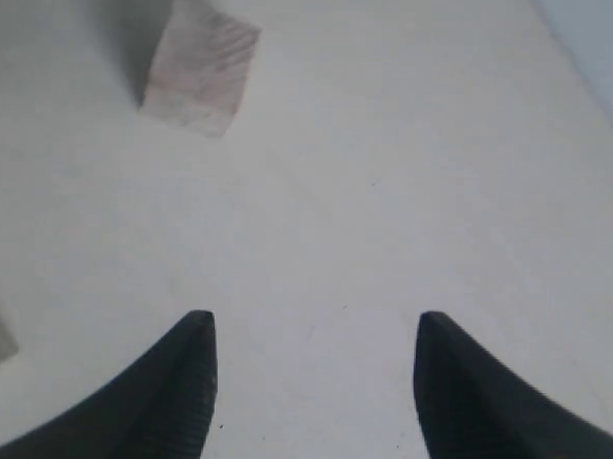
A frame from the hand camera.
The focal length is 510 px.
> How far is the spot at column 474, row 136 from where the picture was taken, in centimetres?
roughly 30.7 centimetres
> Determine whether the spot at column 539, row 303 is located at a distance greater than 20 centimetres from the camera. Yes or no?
yes
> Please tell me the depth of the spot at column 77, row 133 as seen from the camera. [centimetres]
roughly 22.5 centimetres
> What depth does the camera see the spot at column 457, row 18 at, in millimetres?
roughly 304 millimetres
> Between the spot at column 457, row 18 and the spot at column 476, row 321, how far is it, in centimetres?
roughly 18.3 centimetres
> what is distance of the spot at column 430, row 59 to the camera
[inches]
roughly 11.7 inches
